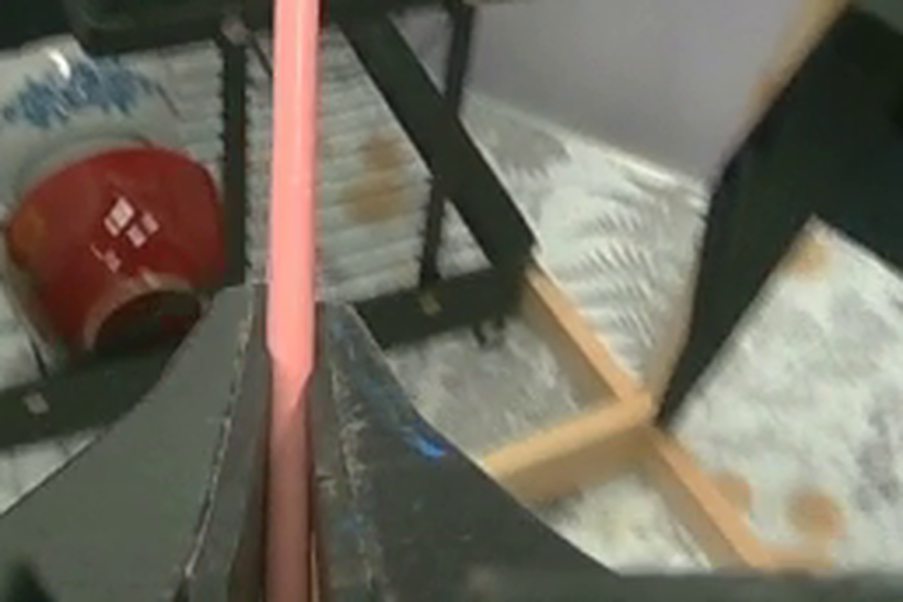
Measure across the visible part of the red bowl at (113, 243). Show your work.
Actual span ≈ 9.0 cm
Edges: (91, 159), (153, 345)
Span in the image = √((153 − 91)² + (345 − 159)²) = 196 px
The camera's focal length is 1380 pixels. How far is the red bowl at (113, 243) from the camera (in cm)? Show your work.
Depth = focal length × actual span / span in the image = 1380 × 9.0 / 196 = 63.4 cm
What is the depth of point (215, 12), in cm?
50.5
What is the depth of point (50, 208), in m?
0.625
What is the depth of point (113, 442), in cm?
9.9
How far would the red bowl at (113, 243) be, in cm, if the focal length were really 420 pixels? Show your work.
Depth = focal length × actual span / span in the image = 420 × 9.0 / 196 = 19.3 cm
